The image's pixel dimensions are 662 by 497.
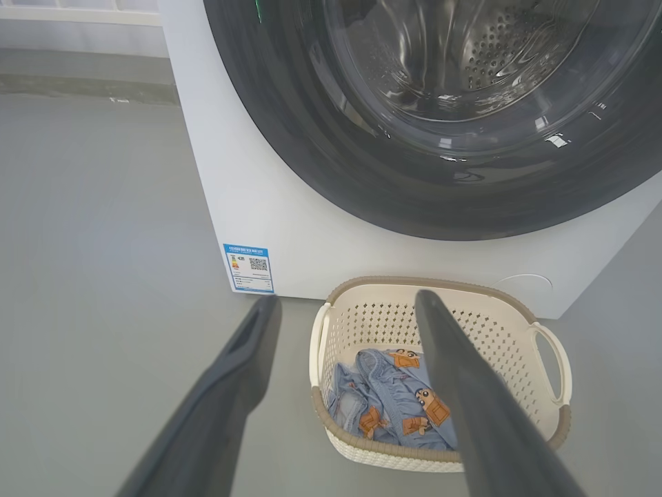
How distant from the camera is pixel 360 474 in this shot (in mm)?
418

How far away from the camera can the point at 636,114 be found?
0.954 ft

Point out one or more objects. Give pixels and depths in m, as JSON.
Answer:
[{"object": "basket", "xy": [372, 324], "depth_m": 0.507}, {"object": "door", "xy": [303, 138], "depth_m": 0.347}, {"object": "machine", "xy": [248, 200], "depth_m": 0.444}]

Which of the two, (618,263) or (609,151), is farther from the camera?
(618,263)

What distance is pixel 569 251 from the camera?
17.82 inches

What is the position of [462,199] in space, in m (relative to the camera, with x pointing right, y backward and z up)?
(0.146, -0.374, 0.054)

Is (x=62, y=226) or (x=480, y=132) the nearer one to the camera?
(x=480, y=132)

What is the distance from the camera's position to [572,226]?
1.386 feet

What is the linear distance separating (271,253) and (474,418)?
1.498 feet

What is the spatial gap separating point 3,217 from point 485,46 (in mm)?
913

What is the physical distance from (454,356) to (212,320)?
53.8cm

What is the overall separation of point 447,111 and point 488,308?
0.275m

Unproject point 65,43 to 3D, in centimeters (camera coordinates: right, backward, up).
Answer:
(-83.7, -107.7, 64.4)

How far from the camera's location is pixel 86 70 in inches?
40.04

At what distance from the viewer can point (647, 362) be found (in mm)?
523

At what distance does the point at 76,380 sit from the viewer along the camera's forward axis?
491 millimetres

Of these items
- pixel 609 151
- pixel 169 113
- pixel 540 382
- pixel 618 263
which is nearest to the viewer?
pixel 609 151

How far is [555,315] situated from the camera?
0.556m
